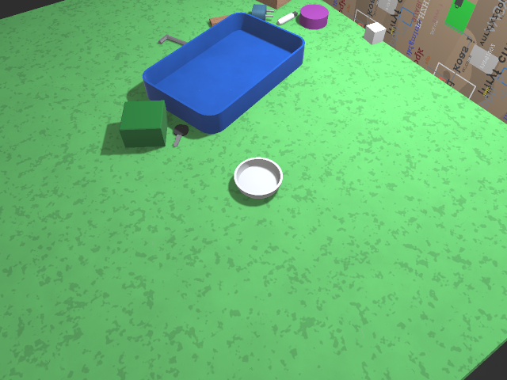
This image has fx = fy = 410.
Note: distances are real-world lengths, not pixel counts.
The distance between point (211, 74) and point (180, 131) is 5.9 in.
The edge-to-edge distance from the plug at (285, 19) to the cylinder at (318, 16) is 0.3 in.
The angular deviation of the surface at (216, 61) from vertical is 90°.
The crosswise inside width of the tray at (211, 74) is 6.3 in.
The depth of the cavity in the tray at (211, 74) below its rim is 1.4 in.
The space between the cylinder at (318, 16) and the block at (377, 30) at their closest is 3.2 in.
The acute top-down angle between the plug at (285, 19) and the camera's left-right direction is 42°.
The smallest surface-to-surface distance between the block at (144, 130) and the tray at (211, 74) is 0.5 in.
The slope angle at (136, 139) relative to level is 90°.
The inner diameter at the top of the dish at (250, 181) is 2.4 in.
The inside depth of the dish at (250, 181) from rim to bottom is 0.4 in.
